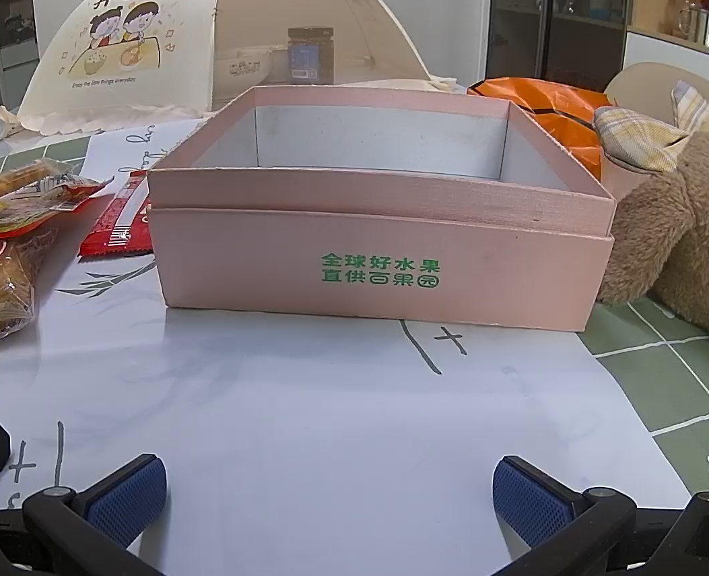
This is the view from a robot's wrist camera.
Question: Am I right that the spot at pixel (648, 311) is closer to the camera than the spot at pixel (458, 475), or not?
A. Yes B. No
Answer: B

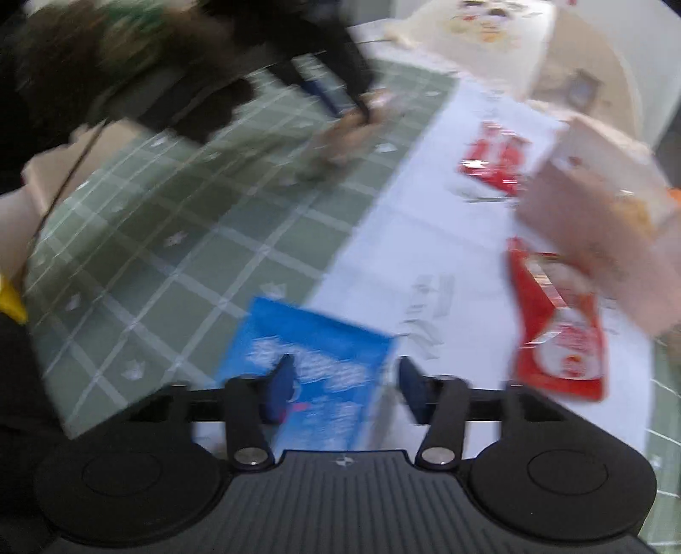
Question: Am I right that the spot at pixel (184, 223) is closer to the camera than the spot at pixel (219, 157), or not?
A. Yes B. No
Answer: A

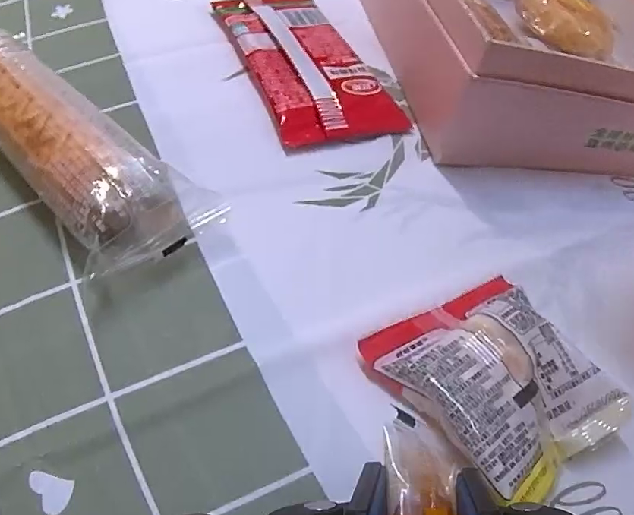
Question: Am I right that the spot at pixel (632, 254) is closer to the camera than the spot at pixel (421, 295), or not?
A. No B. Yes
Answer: A

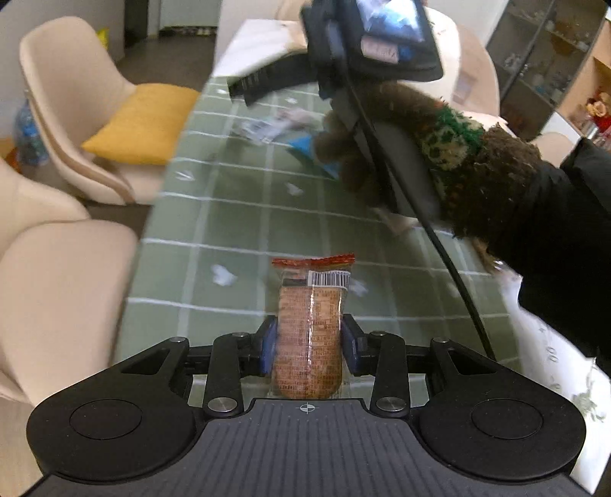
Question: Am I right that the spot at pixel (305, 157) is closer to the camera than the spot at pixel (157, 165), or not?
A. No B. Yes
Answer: B

